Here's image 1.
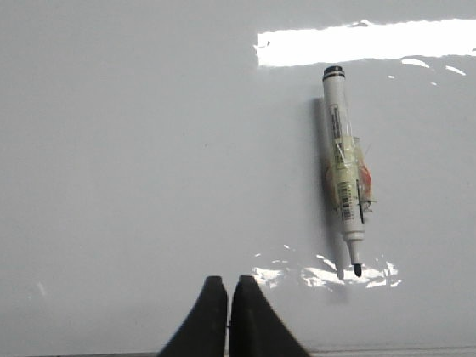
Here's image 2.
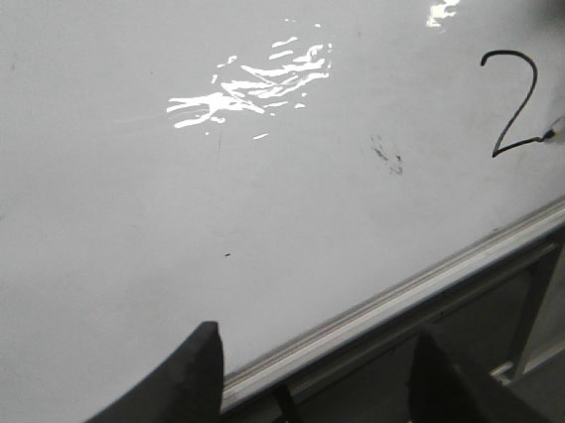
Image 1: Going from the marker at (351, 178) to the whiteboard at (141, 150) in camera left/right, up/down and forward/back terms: 13.7 cm to the left, 1.9 cm up and 2.8 cm forward.
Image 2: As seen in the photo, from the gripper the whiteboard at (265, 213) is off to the left.
